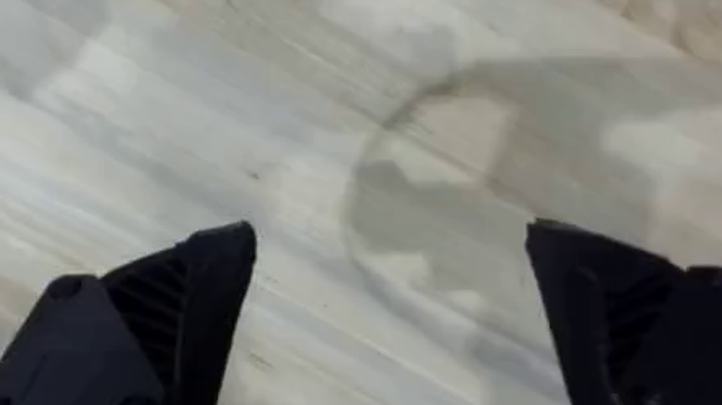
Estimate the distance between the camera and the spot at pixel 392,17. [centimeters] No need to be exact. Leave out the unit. 39
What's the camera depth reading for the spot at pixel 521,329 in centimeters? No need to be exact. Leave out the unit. 42
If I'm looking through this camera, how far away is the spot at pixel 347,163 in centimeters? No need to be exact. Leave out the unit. 41
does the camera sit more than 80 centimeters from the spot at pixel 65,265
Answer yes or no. no
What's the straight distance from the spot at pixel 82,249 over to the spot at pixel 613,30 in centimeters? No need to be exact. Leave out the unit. 41
